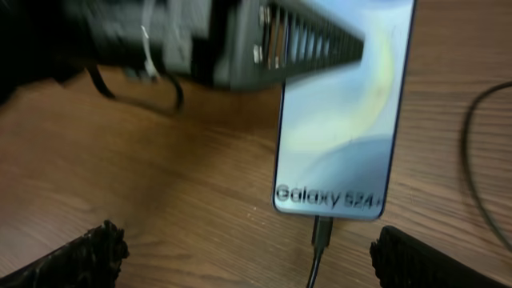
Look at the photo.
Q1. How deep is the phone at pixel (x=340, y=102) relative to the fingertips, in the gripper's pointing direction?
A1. about 7.8cm

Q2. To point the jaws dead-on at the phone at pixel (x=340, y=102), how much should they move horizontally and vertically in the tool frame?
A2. right: 5.1cm, up: 2.9cm

